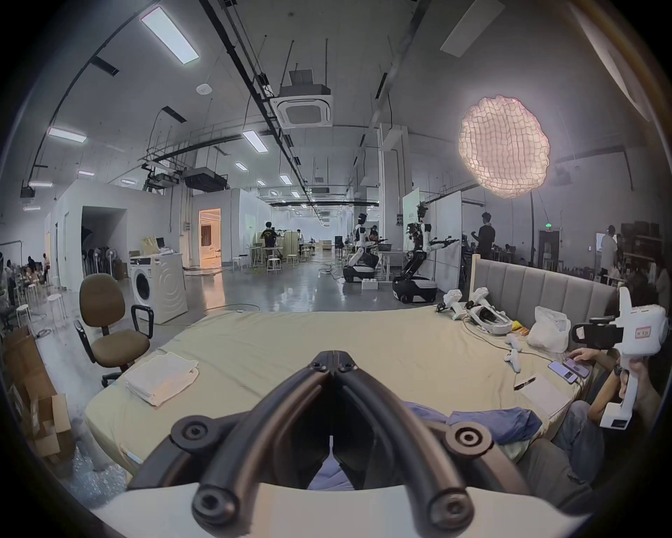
1. How far apart are the point at (315, 191) and the point at (354, 125) in real space, point to point?
A. 1.94 m
B. 4.81 m
C. 3.06 m
D. 7.56 m
C.
2. Identify whichever of the point at (470, 306) and the point at (354, 125) lies farther from the camera.
A. the point at (470, 306)
B. the point at (354, 125)
B.
3. Depth reading at the point at (315, 191)?
A. 7.68 m
B. 2.58 m
C. 4.45 m
D. 13.26 m
A.
